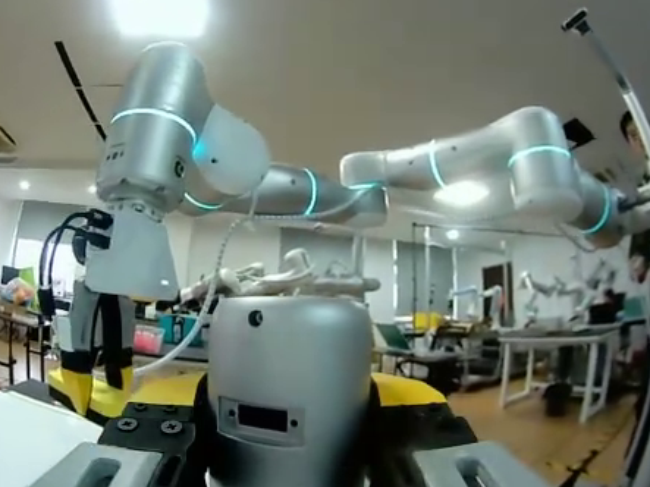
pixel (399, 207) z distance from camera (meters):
4.52
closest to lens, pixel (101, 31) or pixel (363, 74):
pixel (101, 31)
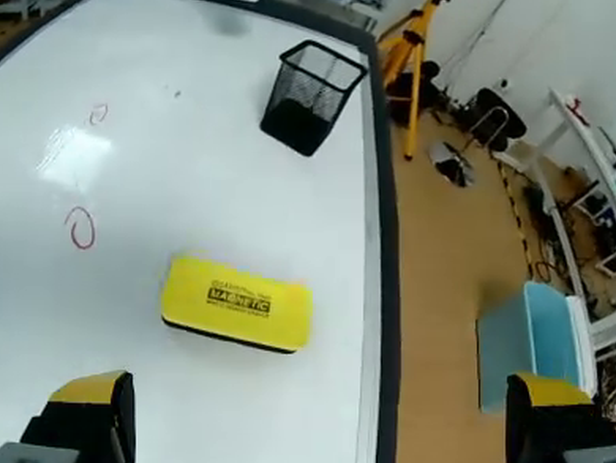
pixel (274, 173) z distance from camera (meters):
0.34
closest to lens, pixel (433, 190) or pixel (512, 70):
pixel (433, 190)
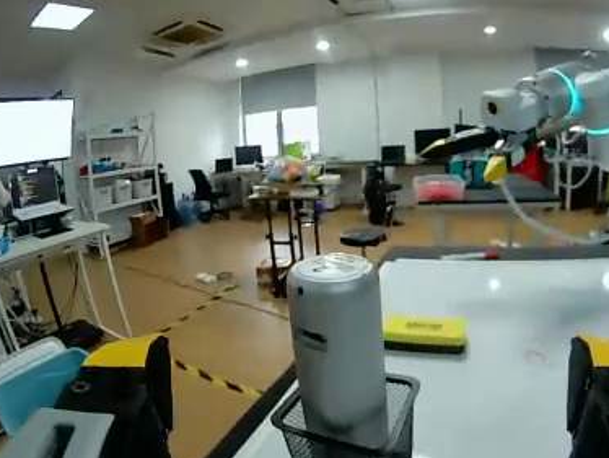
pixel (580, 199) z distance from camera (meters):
3.61
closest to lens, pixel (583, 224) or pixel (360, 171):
pixel (583, 224)
